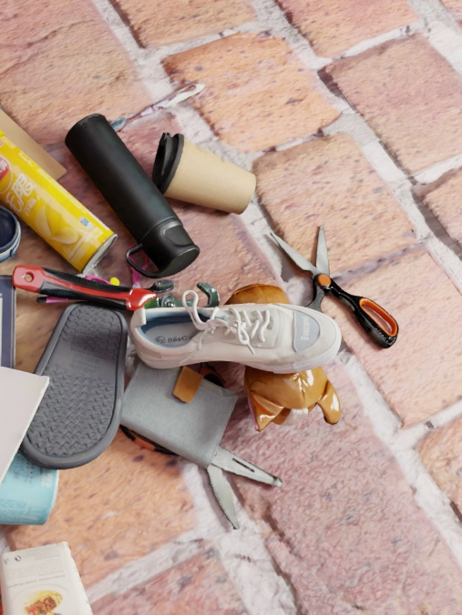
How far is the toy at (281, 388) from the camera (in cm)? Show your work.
Opposite edges: (249, 284), (293, 422)
True size across the view ≈ 18.0 cm
Apparent size = √((293 − 249)² + (422 − 284)²) = 145 px
Focal length ≈ 840 px
Distance from the camera = focal length × true size / apparent size = 840 × 18.0 / 145 = 104.3 cm
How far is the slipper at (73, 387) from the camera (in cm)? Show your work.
Opposite edges: (93, 305), (63, 469)
True size across the view ≈ 19.7 cm
Apparent size = √((93 − 63)² + (469 − 305)²) = 167 px
Distance from the camera = focal length × true size / apparent size = 840 × 19.7 / 167 = 99.1 cm
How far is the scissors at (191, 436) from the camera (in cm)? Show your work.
Opposite edges: (138, 363), (278, 486)
True size across the view ≈ 22.8 cm
Apparent size = √((278 − 138)² + (486 − 363)²) = 186 px
Distance from the camera = focal length × true size / apparent size = 840 × 22.8 / 186 = 103.0 cm
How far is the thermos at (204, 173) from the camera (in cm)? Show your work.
Opposite edges: (154, 161), (256, 187)
True size across the view ≈ 14.6 cm
Apparent size = √((256 − 154)² + (187 − 161)²) = 105 px
Distance from the camera = focal length × true size / apparent size = 840 × 14.6 / 105 = 116.8 cm
